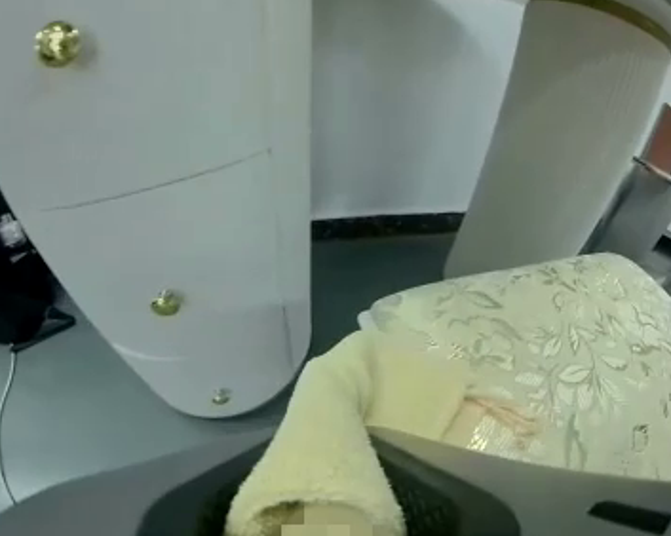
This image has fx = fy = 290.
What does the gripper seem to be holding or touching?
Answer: It seems to be touching a pale yellow, fuzzy cloth.
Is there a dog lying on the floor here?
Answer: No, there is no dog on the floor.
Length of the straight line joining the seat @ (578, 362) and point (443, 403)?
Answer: 4 inches
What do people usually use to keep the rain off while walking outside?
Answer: An umbrella
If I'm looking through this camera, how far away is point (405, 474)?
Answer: 3 inches
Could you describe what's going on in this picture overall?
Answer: The view looks down past a grey surface at the bottom edge toward glossy white furniture with rounded sides and gold knobs. A cream cushioned surface with a shiny leaf pattern sits on the right, and a pale yellow fuzzy cloth lies partly across it. The floor is grey, and a dark strip runs along the base of the white wall.
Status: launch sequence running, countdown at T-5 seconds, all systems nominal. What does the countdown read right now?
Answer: The countdown reads T-5 seconds.
